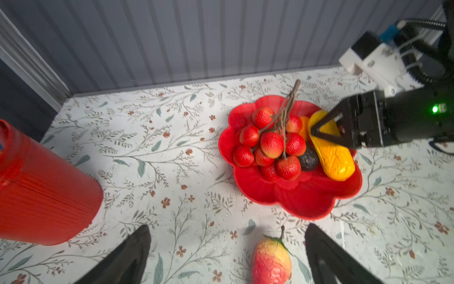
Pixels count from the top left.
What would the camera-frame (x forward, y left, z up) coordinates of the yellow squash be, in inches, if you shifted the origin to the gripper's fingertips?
[6.6, -7.1, 1.0]
